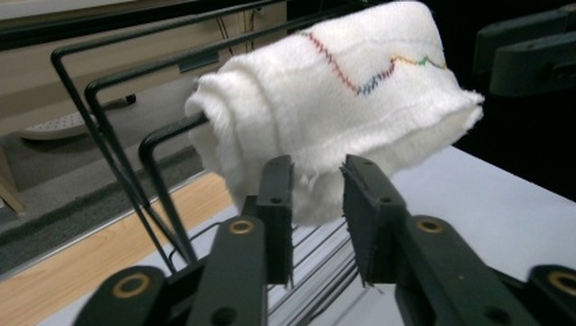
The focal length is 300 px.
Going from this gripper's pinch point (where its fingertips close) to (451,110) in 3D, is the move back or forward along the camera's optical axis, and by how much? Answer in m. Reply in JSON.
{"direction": "forward", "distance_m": 0.027}

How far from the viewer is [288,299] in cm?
31.5

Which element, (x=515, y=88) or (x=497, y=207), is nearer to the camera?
(x=515, y=88)

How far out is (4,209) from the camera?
1.182 m

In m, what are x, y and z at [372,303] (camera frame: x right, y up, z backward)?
(0.090, -0.149, -0.312)

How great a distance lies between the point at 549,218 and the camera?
1.311 ft

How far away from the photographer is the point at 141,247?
380mm

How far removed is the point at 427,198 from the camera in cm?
42.7

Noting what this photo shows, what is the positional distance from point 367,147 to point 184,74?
1.425 metres

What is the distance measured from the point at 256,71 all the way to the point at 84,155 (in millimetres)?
1656

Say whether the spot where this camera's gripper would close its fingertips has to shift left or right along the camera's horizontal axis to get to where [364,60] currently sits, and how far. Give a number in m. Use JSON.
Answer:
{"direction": "right", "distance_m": 0.025}

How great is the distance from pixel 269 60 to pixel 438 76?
8.9cm

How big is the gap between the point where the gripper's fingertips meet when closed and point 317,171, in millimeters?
15

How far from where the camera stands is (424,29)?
151mm

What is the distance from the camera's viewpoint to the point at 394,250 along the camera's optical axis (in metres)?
0.075

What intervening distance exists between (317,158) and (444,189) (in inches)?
15.21

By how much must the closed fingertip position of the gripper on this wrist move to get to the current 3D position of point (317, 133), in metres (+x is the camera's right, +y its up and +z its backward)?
(0.003, 0.020, -0.014)

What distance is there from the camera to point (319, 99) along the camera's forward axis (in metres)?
0.124

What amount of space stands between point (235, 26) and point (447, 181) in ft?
4.219

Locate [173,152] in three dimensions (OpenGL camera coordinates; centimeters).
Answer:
(-57.4, 5.2, -146.5)

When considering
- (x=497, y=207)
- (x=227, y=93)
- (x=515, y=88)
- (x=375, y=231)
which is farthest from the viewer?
(x=497, y=207)

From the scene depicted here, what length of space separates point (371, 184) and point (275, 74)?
60 mm

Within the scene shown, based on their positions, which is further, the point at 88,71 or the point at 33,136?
the point at 33,136

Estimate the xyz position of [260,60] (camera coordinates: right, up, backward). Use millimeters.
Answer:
(-11, 41, -117)

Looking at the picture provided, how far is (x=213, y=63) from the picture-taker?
4.778ft

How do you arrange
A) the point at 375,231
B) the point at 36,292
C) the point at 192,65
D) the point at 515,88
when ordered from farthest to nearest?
the point at 192,65
the point at 36,292
the point at 515,88
the point at 375,231
